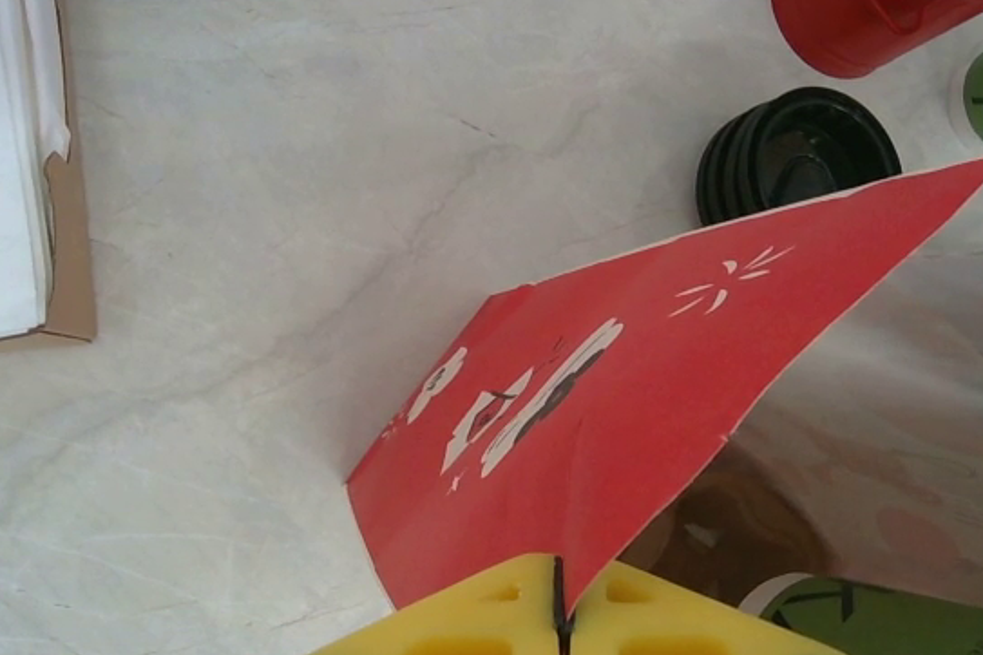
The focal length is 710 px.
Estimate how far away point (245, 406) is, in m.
0.300
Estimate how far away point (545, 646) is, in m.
0.067
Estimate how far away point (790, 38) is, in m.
0.405
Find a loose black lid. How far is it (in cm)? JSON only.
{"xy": [795, 152], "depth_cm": 34.9}
